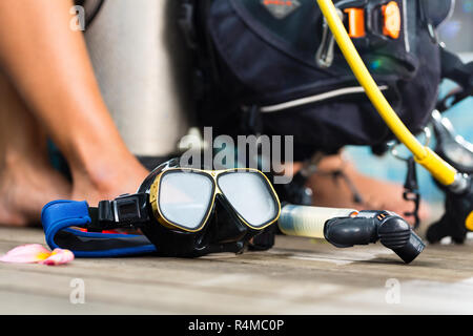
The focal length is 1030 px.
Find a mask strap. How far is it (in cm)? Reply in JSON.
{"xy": [83, 240], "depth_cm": 132.7}
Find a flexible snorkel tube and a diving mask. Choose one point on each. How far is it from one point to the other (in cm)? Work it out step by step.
Flexible snorkel tube: at (352, 228), depth ≈ 129.8 cm
Diving mask: at (170, 214), depth ≈ 127.6 cm
Gap in the image plane ≈ 22.8 cm
Depth gap = 129.8 - 127.6 = 2.2 cm
Total distance = √(gap in the image plane² + depth gap²) = √(22.8² + 2.2²) = 22.9 cm
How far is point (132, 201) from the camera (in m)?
1.283
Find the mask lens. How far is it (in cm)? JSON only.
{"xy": [249, 196], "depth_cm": 133.7}
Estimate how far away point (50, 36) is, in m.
1.581
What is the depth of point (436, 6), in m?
1.580
